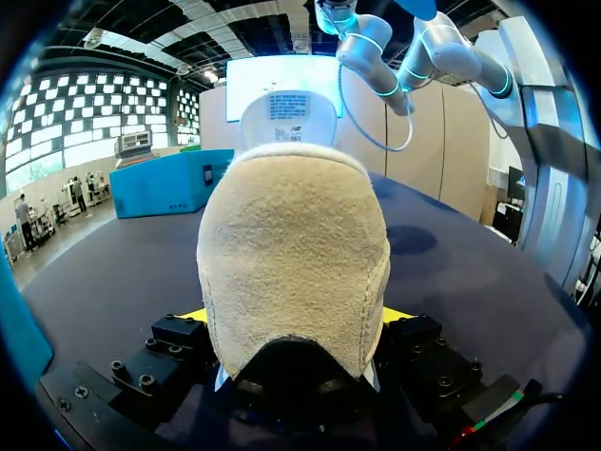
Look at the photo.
The distance between the camera and the spot at pixel (366, 115) comes out to 1.88m.
Seen from the camera, of the spot at pixel (371, 95) and the spot at pixel (291, 61) the further one is the spot at pixel (371, 95).
The Euclidean distance from the spot at pixel (286, 239) to the spot at pixel (366, 115) measures 2.30m.
The distance from the camera to the spot at pixel (286, 239) is 0.06m.
